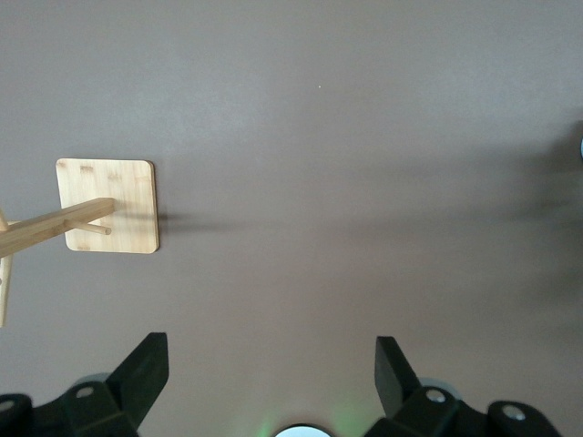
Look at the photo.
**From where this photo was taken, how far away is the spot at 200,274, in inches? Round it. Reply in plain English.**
The camera sees the spot at 200,274 at a depth of 25 inches.

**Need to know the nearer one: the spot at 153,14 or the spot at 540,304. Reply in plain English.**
Comparing how far the spot at 153,14 and the spot at 540,304 are from the camera, the nearer is the spot at 153,14.

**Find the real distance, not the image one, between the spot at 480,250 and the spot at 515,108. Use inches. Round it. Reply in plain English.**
Straight-line distance, the spot at 480,250 to the spot at 515,108: 9 inches.

